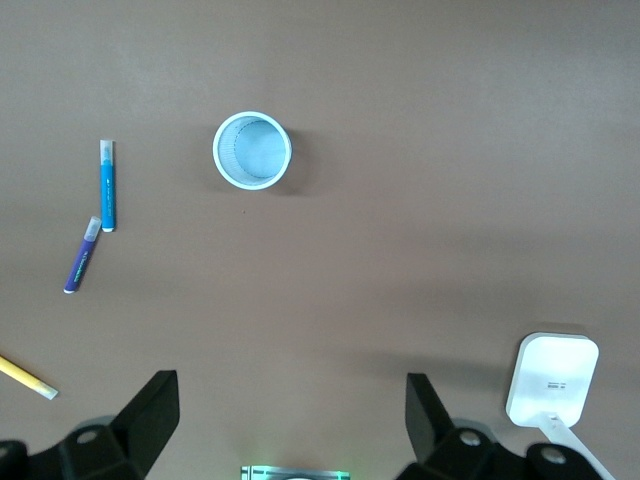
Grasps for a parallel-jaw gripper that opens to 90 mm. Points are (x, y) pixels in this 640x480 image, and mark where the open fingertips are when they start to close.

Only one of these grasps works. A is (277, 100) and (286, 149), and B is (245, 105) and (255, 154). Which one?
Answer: B

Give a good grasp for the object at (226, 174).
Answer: [[261, 168], [264, 196]]

